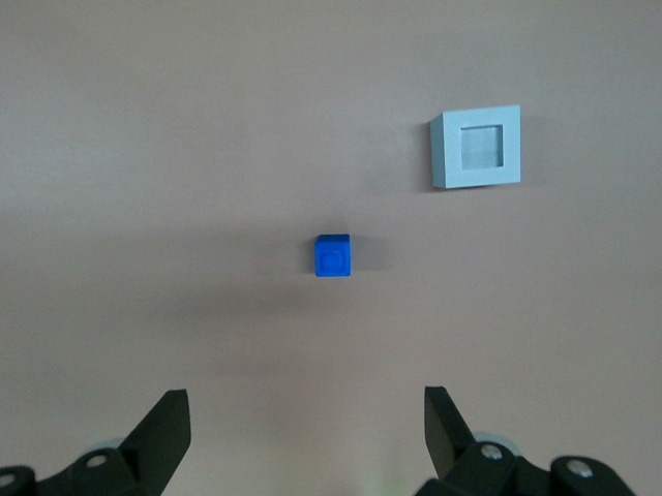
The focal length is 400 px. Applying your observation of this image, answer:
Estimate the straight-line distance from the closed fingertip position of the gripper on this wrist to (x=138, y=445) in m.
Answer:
0.066

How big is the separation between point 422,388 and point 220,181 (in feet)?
1.434

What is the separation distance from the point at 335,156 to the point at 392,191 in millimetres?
94

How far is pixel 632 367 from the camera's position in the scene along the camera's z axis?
601 mm

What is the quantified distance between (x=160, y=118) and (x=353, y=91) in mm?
272

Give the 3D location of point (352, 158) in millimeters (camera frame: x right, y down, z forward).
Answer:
(23, -126, 559)

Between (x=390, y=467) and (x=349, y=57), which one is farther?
(x=390, y=467)

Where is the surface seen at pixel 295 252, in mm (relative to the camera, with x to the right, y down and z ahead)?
(-59, 6, 587)

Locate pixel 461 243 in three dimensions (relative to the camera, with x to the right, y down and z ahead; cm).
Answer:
(18.2, -0.8, 57.6)

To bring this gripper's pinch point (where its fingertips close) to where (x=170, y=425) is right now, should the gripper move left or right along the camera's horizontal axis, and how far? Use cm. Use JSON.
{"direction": "left", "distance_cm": 4.2}

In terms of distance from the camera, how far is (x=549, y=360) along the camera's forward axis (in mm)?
604

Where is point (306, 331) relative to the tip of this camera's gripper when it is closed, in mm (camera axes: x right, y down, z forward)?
(-34, 73, 453)

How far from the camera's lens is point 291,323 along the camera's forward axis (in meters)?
0.607

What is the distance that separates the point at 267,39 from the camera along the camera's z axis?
1.752 feet

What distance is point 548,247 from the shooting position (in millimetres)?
572

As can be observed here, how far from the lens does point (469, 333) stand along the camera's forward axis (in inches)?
23.63

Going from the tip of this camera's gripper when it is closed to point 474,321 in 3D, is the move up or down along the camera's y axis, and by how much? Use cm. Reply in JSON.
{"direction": "down", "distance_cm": 5.7}

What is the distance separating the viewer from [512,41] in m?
0.525

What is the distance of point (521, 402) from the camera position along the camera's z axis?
2.027ft

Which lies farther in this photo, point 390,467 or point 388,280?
point 390,467

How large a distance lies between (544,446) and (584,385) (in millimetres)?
119

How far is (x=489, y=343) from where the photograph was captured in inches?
23.69

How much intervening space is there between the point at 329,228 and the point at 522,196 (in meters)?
0.278

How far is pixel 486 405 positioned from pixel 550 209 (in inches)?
12.43

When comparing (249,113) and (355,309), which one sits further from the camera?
(355,309)
